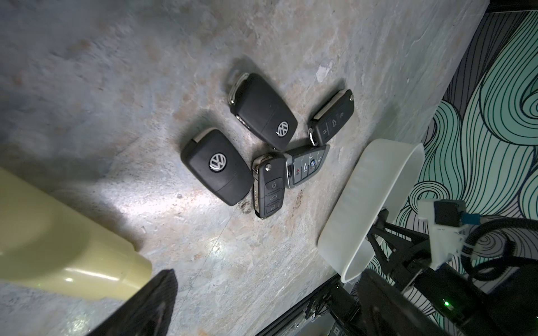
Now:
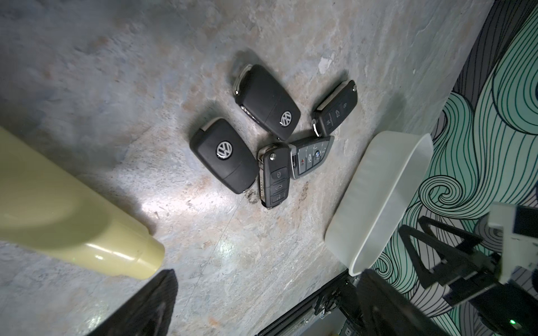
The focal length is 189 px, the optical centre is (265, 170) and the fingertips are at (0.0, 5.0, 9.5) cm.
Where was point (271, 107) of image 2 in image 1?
[267, 117]
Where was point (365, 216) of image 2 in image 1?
[359, 222]
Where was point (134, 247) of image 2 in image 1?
[118, 268]
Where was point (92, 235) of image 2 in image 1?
[69, 260]
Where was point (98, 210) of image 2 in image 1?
[76, 229]
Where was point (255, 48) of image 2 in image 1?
[253, 55]
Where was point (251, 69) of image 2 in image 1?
[248, 78]
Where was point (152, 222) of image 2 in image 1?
[138, 237]
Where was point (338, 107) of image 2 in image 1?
[334, 117]
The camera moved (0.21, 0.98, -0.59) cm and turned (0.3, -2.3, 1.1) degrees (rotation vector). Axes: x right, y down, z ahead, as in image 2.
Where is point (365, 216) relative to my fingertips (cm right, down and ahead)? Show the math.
Same point in image 1: (359, 222)
Lens distortion: small
Without the rotation = (359, 222) rotated by (-0.3, 2.3, -1.1) degrees = (370, 222)
Disparity in y = 222 − 216 = 6 px, too small to triangulate
Depth by eye ≈ 28.9 cm
Right of the camera ≈ 15.4 cm
Down from the camera ≈ 6.5 cm
Offset = (right, down, depth) − fingertips = (15.4, 6.5, 28.9) − (0.0, 5.0, 9.5) = (15.4, 1.5, 19.4) cm
Between the fingers? no
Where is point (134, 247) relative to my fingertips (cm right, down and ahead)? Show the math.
Same point in image 1: (118, 268)
Lens distortion: small
Without the rotation = (118, 268) rotated by (-0.3, 2.3, -1.1) degrees = (131, 269)
Disparity in y = 269 − 247 = 22 px
Pixels from centre = 269 − 170 = 99 px
Depth = (focal length × move down − pixels from centre × move ahead) ÷ disparity = (189 × 0.98 − 99 × (-0.59)) ÷ 22 = (185.22 − (-58.41)) ÷ 22 = 243.63 ÷ 22 = 11.1 cm
Right of the camera ≈ -7.7 cm
Down from the camera ≈ 4.2 cm
Offset = (right, down, depth) − fingertips = (-7.7, 4.2, 11.1) − (0.0, 5.0, 9.5) = (-7.7, -0.8, 1.6) cm
Between the fingers? no
